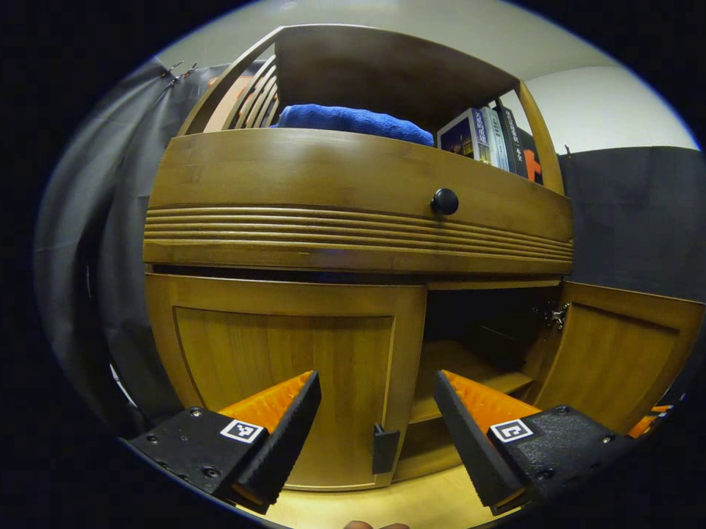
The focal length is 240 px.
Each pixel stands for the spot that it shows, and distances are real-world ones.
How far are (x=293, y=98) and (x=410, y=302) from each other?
69.6cm

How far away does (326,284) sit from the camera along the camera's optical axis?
0.19 metres

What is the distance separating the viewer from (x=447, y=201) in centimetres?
18.4

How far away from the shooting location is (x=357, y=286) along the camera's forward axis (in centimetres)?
19.8

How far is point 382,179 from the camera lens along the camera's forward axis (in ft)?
0.63

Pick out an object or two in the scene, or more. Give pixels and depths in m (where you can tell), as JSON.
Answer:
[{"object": "wooden shelf", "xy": [452, 360], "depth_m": 0.425}, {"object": "shoe cabinet", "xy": [357, 242], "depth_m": 0.189}, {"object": "blue towel", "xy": [350, 121], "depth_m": 0.204}, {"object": "pale floor", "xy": [387, 506]}, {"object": "round black knob", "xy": [444, 201], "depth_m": 0.184}, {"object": "dark handle", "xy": [385, 448]}]

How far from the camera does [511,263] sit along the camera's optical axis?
0.22m

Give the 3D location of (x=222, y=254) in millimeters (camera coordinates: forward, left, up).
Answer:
(171, 107, 9)

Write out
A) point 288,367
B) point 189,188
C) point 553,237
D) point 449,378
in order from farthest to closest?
point 553,237
point 288,367
point 189,188
point 449,378

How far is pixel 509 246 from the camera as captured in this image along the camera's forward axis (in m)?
0.22

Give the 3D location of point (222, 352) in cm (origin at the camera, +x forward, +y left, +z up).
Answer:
(18.7, 12.8, -9.4)

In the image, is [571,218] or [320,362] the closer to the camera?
[320,362]

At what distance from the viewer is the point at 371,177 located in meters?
0.19

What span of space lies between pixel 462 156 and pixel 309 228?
0.18m

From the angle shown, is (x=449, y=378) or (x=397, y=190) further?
(x=397, y=190)

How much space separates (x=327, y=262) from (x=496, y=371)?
41.3 centimetres

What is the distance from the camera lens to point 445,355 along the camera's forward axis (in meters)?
0.46

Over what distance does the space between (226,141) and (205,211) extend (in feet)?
0.25
